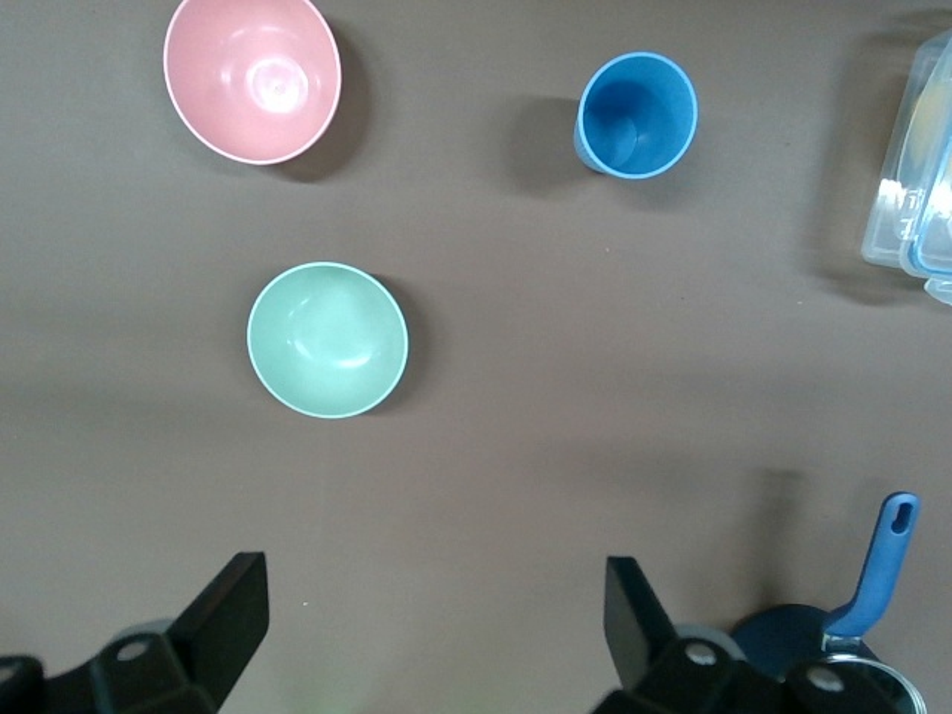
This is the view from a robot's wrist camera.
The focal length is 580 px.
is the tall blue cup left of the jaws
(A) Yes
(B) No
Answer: B
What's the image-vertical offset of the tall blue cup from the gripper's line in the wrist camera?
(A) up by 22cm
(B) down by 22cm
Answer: A
